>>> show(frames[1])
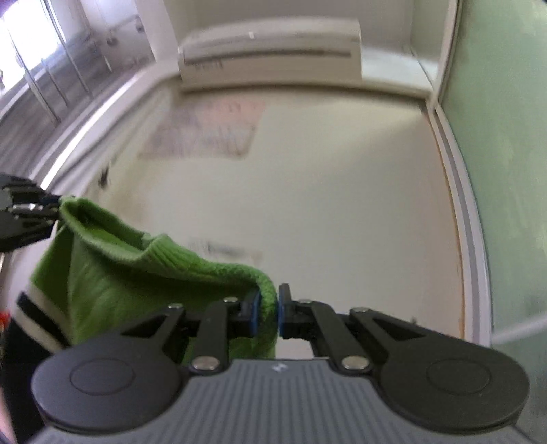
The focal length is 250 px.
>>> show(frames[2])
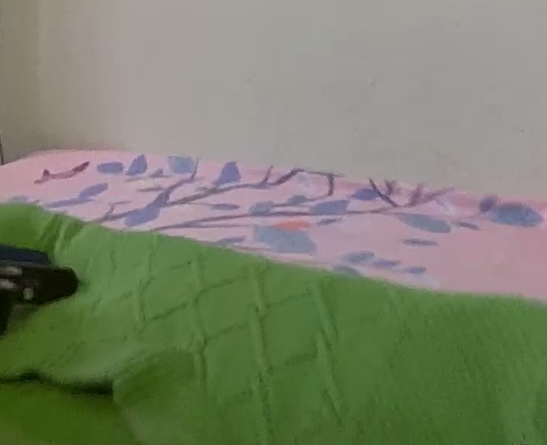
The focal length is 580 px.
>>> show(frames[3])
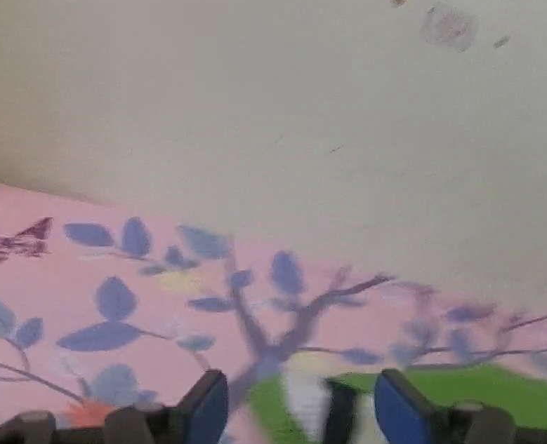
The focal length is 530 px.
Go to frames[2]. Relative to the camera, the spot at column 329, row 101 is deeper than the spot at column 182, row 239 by 259 mm.
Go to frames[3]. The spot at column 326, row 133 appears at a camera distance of 396 mm.
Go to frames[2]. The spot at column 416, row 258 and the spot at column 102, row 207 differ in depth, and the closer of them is the spot at column 416, row 258.
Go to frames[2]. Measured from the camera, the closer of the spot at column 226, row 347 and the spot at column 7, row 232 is the spot at column 226, row 347.
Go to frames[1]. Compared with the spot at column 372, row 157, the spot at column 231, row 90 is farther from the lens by 316 mm.
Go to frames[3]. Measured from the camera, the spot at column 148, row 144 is 428 mm away.
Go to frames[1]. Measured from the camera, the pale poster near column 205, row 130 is 1019 mm away.
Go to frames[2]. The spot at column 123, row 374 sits 198 mm from the camera.
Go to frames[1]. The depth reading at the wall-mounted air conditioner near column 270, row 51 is 1083 mm.
